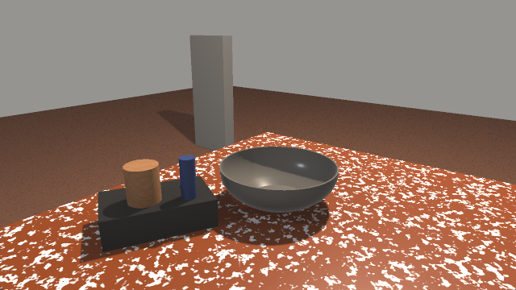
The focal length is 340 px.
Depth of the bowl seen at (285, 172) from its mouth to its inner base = 4 centimeters
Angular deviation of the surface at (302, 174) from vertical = 48°
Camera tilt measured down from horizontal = 18°
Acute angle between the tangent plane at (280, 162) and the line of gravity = 31°
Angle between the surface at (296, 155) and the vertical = 12°
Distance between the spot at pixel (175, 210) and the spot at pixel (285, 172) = 18 centimeters
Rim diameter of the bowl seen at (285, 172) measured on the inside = 14 centimeters
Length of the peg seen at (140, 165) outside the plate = 4 centimeters
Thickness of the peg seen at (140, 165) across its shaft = 3 centimeters
